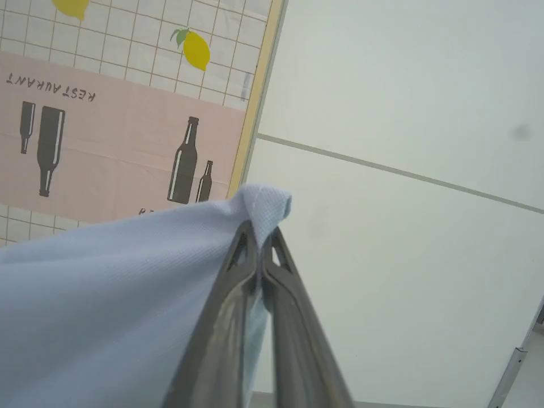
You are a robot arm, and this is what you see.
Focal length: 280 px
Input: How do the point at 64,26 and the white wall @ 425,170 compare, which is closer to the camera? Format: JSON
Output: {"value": "point at 64,26"}
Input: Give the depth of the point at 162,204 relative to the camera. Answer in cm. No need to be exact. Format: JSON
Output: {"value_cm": 59}
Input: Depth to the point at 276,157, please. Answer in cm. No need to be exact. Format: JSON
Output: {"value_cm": 75}
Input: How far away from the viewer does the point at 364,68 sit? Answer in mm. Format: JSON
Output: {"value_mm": 729}
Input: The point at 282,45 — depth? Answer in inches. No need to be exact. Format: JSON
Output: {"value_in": 26}
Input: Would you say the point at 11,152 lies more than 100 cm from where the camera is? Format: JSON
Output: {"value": false}
